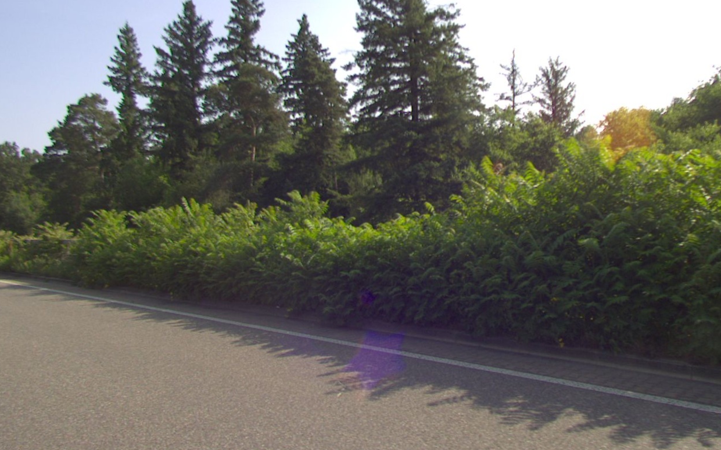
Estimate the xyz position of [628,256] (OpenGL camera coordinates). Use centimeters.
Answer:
(302, -34, -624)

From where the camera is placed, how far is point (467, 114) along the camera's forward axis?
43.3m

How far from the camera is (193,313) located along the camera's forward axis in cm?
1173

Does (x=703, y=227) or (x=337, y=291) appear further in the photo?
(x=337, y=291)

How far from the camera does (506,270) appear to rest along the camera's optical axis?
7.21 meters

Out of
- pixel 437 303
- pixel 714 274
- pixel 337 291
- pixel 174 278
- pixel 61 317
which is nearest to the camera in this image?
pixel 714 274

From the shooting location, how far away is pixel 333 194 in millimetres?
56316

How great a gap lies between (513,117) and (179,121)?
39894mm

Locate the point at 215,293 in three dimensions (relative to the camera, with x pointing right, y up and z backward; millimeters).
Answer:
(-2863, -1336, -12040)

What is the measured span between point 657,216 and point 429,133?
121 ft

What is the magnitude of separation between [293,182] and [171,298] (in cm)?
4343

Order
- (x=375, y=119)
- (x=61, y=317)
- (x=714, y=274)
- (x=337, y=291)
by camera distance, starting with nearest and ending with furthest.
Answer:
(x=714, y=274), (x=337, y=291), (x=61, y=317), (x=375, y=119)

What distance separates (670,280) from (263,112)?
199 ft

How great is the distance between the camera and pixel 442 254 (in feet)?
26.6

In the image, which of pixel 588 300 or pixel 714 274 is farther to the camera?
pixel 588 300

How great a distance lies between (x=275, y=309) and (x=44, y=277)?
13581 mm

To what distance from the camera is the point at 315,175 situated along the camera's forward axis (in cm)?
5628

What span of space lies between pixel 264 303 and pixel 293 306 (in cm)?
107

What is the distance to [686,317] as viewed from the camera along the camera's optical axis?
5836 mm

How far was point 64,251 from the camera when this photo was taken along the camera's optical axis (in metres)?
22.9

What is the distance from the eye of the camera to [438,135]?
135 feet

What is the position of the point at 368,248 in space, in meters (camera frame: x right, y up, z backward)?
(0.15, -0.37, -9.29)

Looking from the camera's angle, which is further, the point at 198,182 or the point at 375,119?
the point at 198,182
